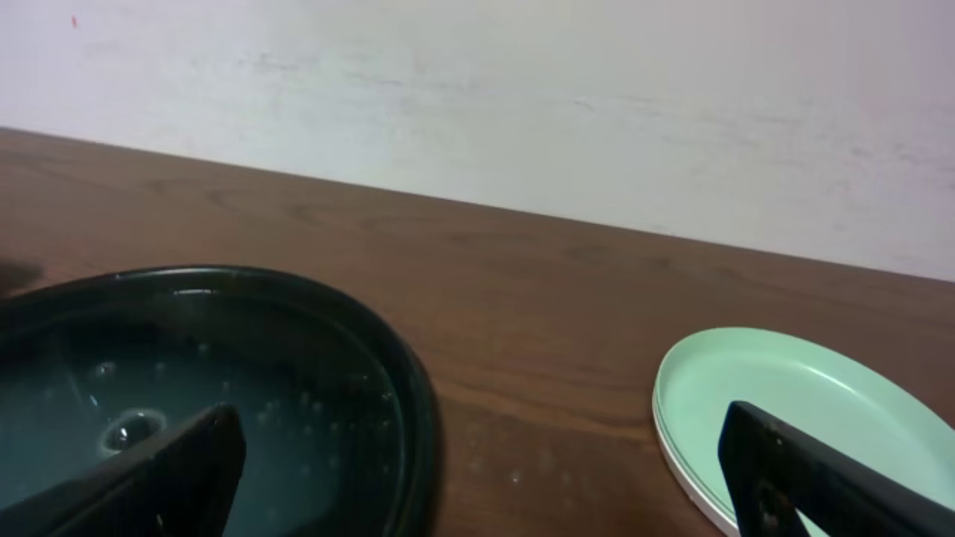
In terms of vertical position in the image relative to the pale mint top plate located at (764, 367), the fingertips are further down.
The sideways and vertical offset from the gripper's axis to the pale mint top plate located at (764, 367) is 0.214 meters right and 0.145 meters down.
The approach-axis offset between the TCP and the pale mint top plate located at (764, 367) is 0.223 meters.
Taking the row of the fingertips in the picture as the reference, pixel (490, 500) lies below it.
